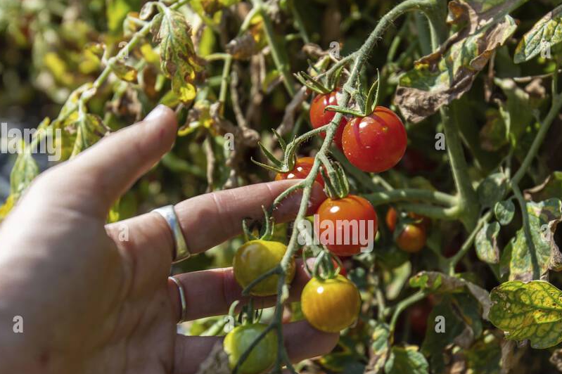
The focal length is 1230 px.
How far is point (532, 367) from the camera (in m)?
0.619
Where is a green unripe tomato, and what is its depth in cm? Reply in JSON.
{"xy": [261, 264], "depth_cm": 48.6}
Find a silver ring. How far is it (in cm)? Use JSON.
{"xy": [176, 232], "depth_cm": 54.8}
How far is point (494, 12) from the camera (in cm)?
52.9
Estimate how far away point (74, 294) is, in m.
0.495
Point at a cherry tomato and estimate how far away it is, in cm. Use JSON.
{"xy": [375, 140], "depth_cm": 49.5}
